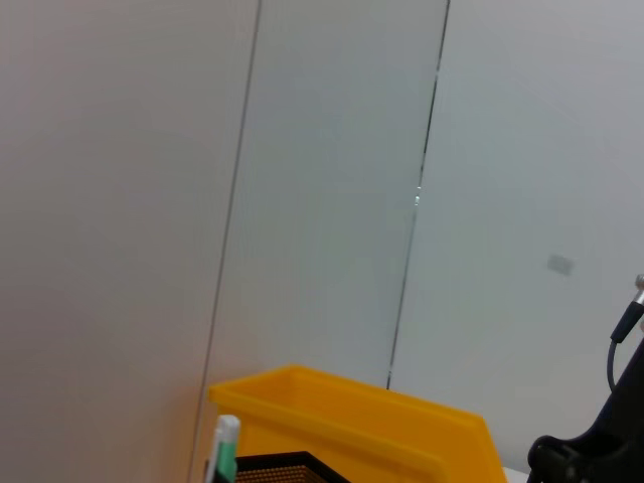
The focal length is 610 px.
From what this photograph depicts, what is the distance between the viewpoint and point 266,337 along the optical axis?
0.599 m

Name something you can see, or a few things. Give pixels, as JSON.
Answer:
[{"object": "trash can", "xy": [353, 423]}]

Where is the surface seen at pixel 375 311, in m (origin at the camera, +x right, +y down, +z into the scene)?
(0.080, 0.089, 0.808)

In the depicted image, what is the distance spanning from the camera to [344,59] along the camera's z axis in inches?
25.61

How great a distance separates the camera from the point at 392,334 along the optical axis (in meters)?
0.867

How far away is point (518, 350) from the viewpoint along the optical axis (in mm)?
806

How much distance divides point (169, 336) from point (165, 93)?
0.612 ft

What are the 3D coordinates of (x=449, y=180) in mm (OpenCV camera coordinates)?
(185, -88, 849)

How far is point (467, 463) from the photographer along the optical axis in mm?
506

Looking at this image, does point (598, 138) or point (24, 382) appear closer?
point (24, 382)

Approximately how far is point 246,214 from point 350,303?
24.4 cm

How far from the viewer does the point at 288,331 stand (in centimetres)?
63.1

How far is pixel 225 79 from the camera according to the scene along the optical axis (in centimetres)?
49.8

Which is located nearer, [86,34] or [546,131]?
[86,34]

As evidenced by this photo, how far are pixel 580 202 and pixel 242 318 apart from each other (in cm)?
47.4

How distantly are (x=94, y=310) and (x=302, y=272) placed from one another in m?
0.258

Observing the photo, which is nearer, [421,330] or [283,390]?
[283,390]

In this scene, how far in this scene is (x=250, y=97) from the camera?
0.526 m
